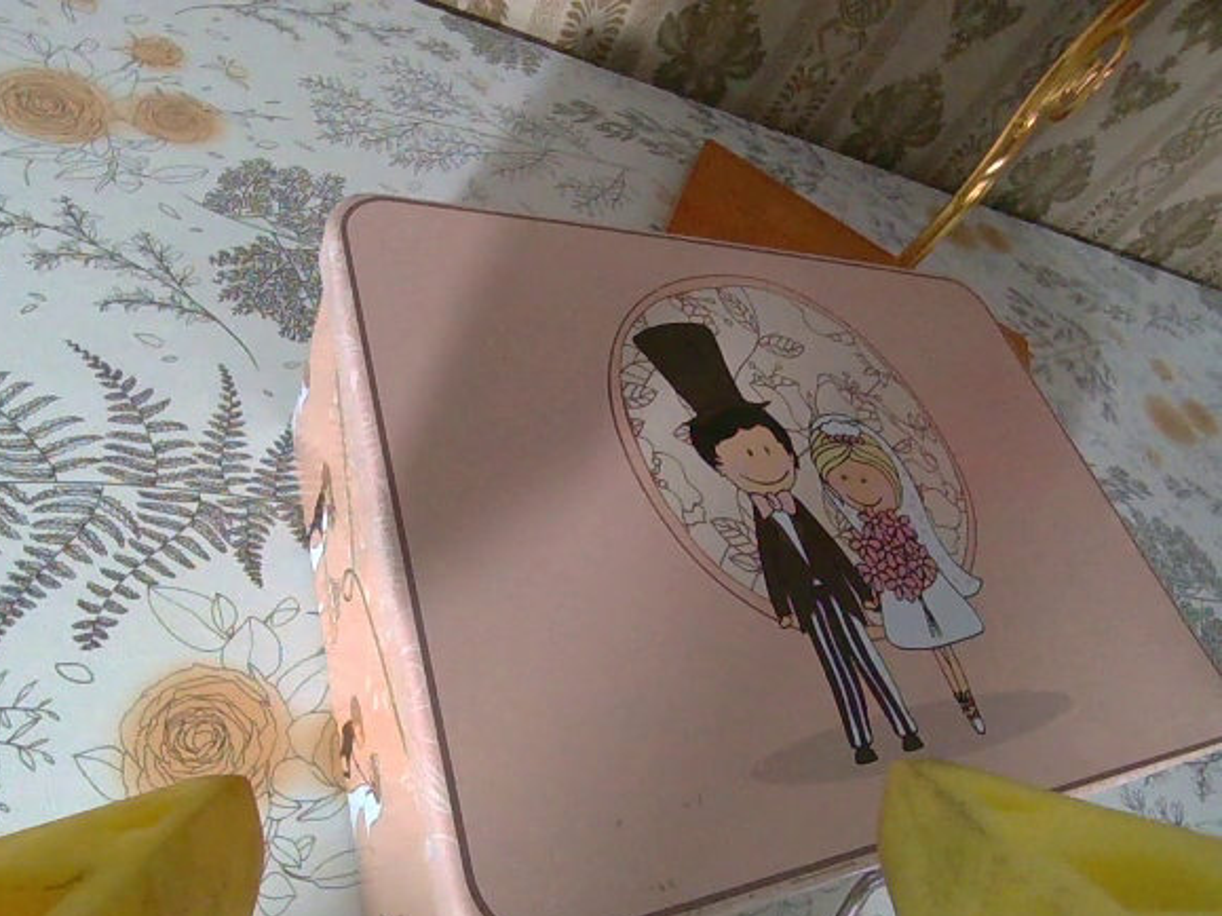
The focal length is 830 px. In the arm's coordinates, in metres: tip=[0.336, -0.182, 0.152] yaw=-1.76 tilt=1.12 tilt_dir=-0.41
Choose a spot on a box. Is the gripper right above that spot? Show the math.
Box: at (716, 592)
Going straight down, the gripper lands at: (438, 891)
Error right in the image ~ 0.058 m
Error up in the image ~ 0.064 m
Image right, in the arm's axes = (cos(yaw), sin(yaw)) = (cos(-1.76), sin(-1.76)) = (-0.188, -0.982)
Image up, in the arm's axes = (-sin(yaw), cos(yaw)) = (0.982, -0.188)
Move = error right * image right + error up * image up = 0.058 * (-0.188, -0.982) + 0.064 * (0.982, -0.188) = (0.052, -0.069) m
Goal = tip + move = (0.336, -0.182) + (0.052, -0.069) = (0.388, -0.251) m
Distance to move = sqrt(0.052**2 + (-0.069)**2) = 0.086 m
Lined up (within 0.02 m)? 0.086 >= 0.02, so no
